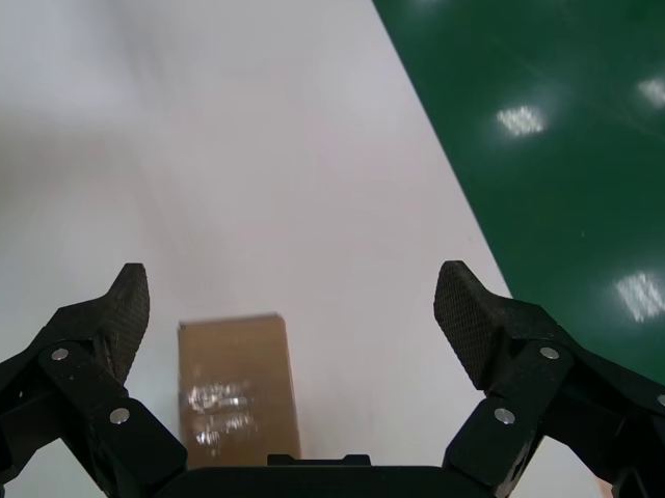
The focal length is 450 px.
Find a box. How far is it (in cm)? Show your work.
Position in the image: (234, 383)
Edges: (179, 397), (292, 387)
Apparent span = √((292 - 179)² + (397 - 387)²) = 113 px
Actual span ≈ 5.0 cm
Depth = focal length · actual span / apparent span = 450 · 5.0 / 113 = 19.9 cm
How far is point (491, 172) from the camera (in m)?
0.56
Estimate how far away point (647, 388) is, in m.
0.09
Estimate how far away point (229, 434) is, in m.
0.19
